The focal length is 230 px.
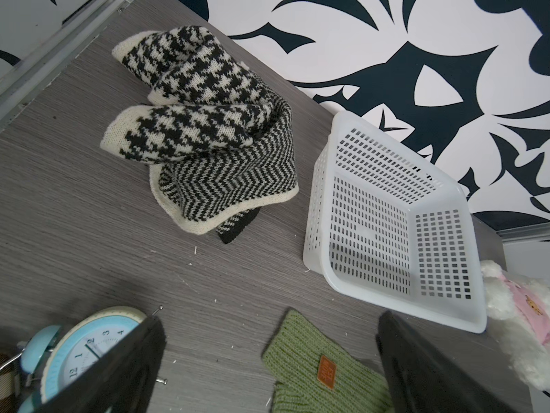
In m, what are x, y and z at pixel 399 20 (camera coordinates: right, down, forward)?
(0.210, -0.295, 0.391)

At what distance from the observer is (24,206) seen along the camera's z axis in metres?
0.238

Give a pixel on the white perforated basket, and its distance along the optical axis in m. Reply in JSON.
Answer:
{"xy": [321, 214], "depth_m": 0.300}

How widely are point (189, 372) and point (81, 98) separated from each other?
353 mm

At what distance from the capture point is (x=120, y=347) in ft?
0.247

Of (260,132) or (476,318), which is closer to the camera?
(260,132)

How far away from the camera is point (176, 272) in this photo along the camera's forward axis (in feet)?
0.953

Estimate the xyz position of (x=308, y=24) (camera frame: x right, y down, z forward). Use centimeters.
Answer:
(6.0, -31.3, 41.8)

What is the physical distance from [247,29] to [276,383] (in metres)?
0.564

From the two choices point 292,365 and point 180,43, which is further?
point 292,365

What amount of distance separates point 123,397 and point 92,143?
309 millimetres

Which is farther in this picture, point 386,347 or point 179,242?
point 179,242

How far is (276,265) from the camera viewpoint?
1.181 ft

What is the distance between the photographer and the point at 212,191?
259 mm

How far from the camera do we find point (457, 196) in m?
0.493

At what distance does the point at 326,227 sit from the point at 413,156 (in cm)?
26.8

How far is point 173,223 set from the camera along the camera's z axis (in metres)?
0.305

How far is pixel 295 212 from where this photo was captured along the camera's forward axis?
0.406 m
